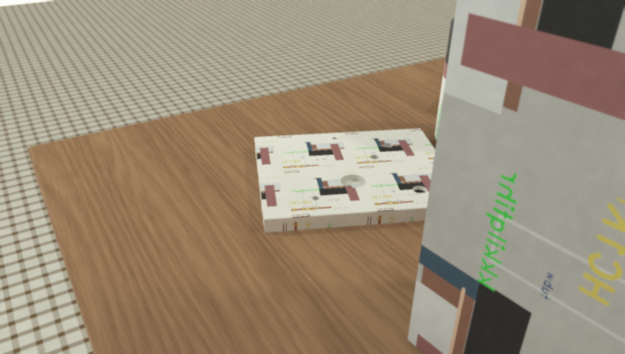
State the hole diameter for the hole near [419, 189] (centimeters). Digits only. 1.0
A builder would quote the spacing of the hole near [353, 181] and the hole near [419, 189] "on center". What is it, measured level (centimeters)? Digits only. 4.9
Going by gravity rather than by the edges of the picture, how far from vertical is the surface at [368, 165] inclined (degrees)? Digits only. 90
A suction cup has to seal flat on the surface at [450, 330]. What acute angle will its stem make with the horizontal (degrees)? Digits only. 0
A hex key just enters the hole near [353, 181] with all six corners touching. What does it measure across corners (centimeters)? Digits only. 1.9
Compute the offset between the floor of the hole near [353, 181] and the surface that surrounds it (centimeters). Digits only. 0.5
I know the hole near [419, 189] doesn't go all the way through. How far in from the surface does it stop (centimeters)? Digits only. 0.3
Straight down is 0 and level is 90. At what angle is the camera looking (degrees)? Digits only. 59
